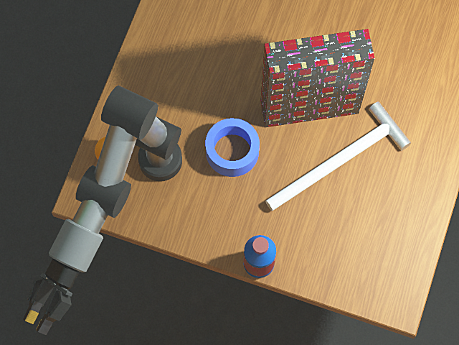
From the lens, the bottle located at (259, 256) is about 2.14 metres away.
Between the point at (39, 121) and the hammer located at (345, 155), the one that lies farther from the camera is the point at (39, 121).
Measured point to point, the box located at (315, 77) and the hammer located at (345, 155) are 0.23 metres apart.
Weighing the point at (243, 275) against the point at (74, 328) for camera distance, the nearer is the point at (243, 275).
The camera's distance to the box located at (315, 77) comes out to 2.14 metres.
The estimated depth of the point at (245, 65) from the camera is 2.40 metres.
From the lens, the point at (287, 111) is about 2.29 metres away.
